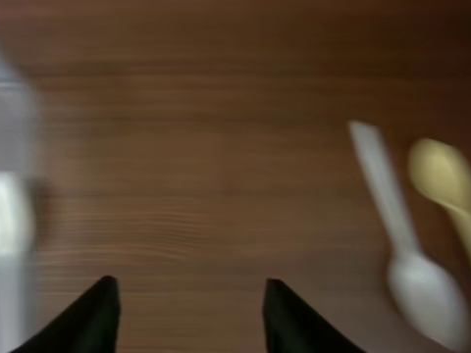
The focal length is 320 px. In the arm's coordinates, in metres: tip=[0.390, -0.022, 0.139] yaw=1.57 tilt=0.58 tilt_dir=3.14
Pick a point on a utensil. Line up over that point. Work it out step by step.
Utensil: pixel (423, 285)
Where the gripper would land: (189, 251)
Error right in the image: about 0.172 m
Error up in the image: about -0.023 m
Image right, in the arm's axes = (cos(yaw), sin(yaw)) = (cos(1.57), sin(1.57)) = (0.001, 1.000)
Image up, in the arm's axes = (-sin(yaw), cos(yaw)) = (-1.000, 0.001)
Move = error right * image right + error up * image up = 0.172 * (0.001, 1.000) + (-0.023) * (-1.000, 0.001) = (0.023, 0.172) m
Target = tip + move = (0.390, -0.022) + (0.023, 0.172) = (0.413, 0.150) m
Length of the move = sqrt(0.023^2 + 0.172^2) = 0.174 m
Already lined up (within 0.02 m)? 0.174 >= 0.02, so no
